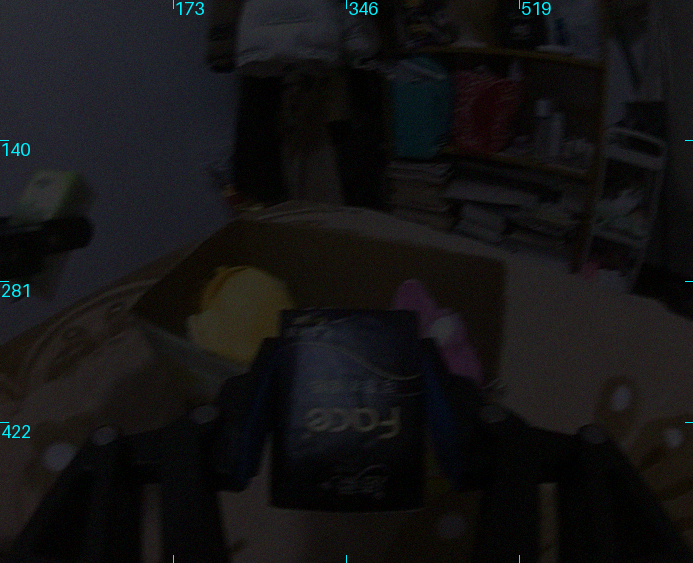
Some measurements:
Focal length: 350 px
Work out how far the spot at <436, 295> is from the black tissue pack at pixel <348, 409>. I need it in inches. 8.0 in
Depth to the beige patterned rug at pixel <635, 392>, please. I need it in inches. 9.0 in
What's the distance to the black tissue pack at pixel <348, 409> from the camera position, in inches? 3.8 in
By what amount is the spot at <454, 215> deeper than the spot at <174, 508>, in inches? 43.4 in
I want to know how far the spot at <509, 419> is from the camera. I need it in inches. 2.9 in
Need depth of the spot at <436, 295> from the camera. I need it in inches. 11.2 in
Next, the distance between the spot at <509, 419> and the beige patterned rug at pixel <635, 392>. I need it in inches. 11.1 in
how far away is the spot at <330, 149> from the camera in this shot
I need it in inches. 45.3 in
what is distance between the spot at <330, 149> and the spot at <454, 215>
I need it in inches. 19.2 in
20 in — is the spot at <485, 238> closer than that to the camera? no
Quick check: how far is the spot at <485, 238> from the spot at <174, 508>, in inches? 46.0 in
